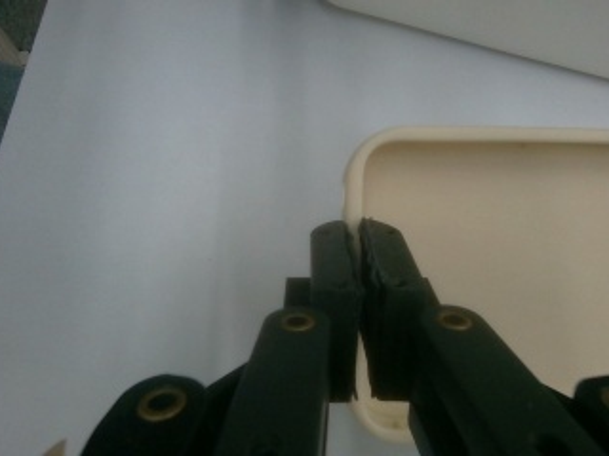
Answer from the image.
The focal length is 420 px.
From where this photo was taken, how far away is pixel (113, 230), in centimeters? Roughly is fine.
approximately 16 centimeters

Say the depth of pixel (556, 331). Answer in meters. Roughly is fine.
approximately 0.11 meters

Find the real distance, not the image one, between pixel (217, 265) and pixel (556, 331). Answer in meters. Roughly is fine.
approximately 0.12 meters

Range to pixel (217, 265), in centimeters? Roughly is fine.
approximately 17 centimeters

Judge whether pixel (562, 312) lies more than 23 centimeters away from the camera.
no

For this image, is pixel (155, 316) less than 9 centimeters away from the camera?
no

